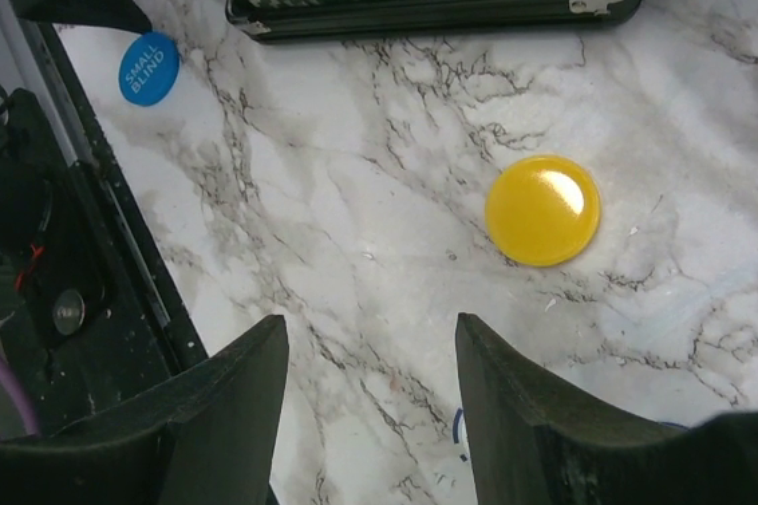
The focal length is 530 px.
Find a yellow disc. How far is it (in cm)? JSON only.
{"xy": [541, 213], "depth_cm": 23.2}
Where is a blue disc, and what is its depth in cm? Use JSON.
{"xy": [152, 60], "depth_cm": 34.7}
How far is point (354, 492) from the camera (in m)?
0.26
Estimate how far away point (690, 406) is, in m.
0.20
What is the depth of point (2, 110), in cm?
40.3
